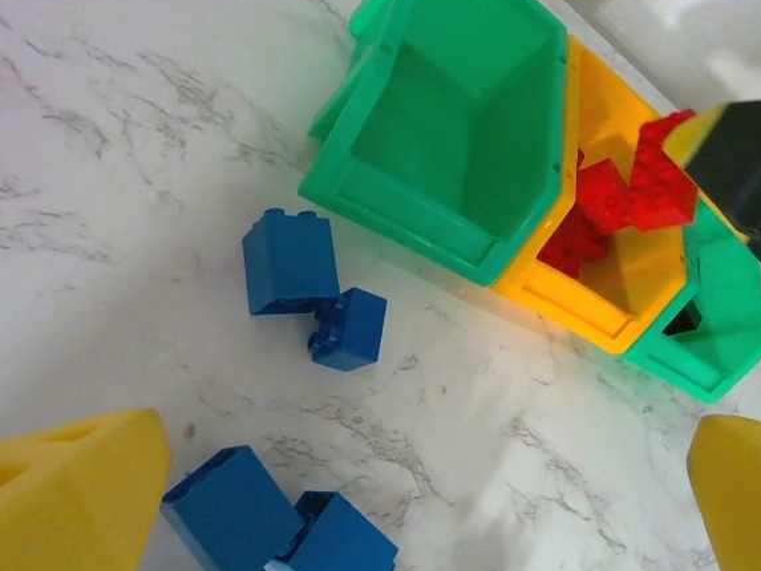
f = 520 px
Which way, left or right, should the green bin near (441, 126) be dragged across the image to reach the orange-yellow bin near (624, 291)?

right

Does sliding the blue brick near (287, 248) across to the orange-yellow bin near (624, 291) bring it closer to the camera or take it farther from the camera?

farther

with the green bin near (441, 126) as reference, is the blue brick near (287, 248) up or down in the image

down

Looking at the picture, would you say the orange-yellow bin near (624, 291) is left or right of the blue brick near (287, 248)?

right

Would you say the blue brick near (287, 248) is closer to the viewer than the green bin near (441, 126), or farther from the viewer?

closer

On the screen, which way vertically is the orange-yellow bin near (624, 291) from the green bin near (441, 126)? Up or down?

down

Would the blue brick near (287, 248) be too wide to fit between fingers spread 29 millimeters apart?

Yes.

